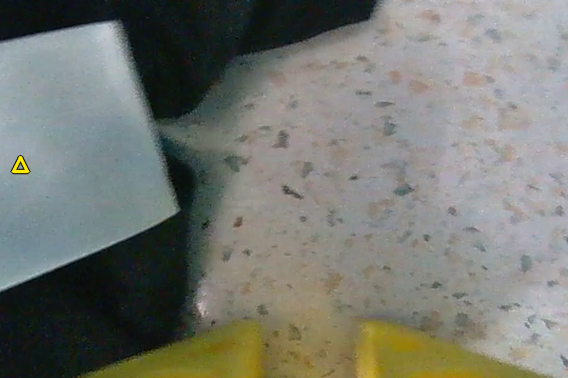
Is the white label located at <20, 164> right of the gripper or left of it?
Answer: left
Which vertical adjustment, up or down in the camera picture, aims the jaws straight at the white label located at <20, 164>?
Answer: up
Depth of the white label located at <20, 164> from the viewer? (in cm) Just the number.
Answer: 6.1
